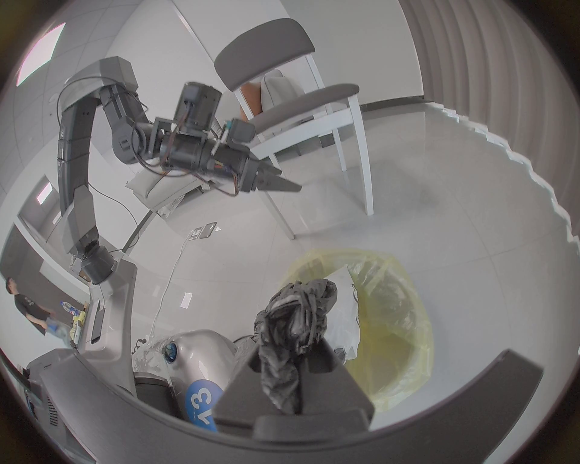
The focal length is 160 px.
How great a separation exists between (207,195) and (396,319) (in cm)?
180.3

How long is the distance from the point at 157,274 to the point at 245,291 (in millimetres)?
1007

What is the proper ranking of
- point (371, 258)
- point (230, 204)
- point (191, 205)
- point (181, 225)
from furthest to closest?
1. point (191, 205)
2. point (181, 225)
3. point (230, 204)
4. point (371, 258)

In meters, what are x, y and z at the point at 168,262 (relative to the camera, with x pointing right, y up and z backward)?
(-0.966, -0.246, -1.040)

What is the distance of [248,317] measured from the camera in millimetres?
511

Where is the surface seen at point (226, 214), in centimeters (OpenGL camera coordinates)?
(-45.1, 12.2, -106.8)

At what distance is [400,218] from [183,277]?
1152 millimetres

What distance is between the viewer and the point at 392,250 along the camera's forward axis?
1.463 feet

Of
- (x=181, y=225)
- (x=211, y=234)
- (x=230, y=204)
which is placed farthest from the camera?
(x=181, y=225)

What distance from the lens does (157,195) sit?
1.693 m

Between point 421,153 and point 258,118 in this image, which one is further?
point 421,153

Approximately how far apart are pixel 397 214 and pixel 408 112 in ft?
4.620

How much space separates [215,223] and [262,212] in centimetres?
40.6

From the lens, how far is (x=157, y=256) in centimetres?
122.4

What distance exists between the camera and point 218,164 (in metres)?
0.203

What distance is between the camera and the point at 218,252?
83.1 centimetres

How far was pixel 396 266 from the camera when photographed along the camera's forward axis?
20.2cm

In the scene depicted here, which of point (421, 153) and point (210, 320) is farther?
point (421, 153)

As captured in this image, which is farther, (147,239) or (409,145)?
(147,239)

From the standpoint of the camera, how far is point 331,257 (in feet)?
0.857

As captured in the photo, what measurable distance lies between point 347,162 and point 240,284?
0.874 meters

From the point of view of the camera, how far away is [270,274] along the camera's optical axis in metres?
0.592

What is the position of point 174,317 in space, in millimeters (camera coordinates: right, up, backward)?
(-617, -459, -652)
